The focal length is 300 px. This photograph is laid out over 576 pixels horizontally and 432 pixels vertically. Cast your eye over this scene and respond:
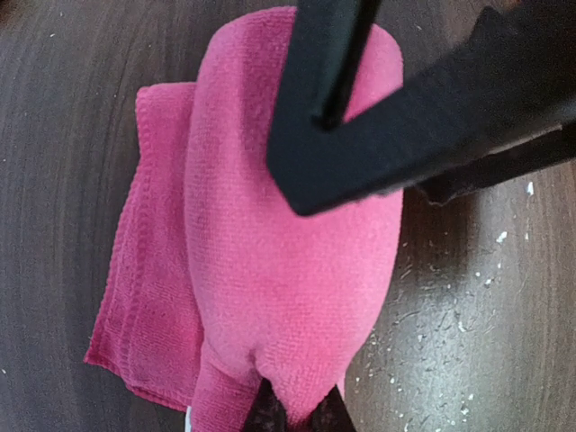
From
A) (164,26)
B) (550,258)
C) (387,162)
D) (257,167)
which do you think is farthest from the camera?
(164,26)

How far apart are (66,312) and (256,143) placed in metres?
0.156

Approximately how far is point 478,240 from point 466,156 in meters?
0.116

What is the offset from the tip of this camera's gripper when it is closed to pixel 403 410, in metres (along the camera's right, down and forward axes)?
(0.050, 0.035, 0.026)

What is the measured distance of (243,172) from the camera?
6.6 centimetres

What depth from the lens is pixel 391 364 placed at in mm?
122

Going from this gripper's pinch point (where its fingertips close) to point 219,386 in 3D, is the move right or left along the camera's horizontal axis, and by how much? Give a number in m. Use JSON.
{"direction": "left", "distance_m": 0.026}

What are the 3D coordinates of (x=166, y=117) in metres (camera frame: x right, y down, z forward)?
(-0.055, -0.046, 0.116)

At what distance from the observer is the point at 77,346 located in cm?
13.2

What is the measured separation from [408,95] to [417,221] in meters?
0.104

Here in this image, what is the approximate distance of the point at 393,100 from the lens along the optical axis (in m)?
0.033

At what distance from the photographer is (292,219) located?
67 mm

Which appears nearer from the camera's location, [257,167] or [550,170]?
[257,167]

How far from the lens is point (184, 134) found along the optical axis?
0.117 metres

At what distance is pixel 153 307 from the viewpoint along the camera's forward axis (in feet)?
0.387

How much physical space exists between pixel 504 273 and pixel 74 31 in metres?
0.316

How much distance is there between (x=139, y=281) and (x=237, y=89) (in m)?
0.097

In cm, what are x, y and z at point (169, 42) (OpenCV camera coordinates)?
(-7.3, -10.6, 14.3)

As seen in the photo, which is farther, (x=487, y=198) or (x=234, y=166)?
(x=487, y=198)

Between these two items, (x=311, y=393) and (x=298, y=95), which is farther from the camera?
(x=311, y=393)

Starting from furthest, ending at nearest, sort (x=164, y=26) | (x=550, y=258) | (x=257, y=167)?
(x=164, y=26) > (x=550, y=258) > (x=257, y=167)

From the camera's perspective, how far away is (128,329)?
11.9cm

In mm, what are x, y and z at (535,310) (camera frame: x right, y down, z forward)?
(124, 44, 118)

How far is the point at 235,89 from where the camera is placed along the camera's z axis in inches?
2.54

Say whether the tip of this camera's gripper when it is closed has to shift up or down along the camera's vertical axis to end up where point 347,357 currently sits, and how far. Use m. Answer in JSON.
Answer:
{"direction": "up", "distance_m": 0.019}

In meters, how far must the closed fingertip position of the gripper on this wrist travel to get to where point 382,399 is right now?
0.055

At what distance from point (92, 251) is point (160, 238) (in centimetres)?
5.4
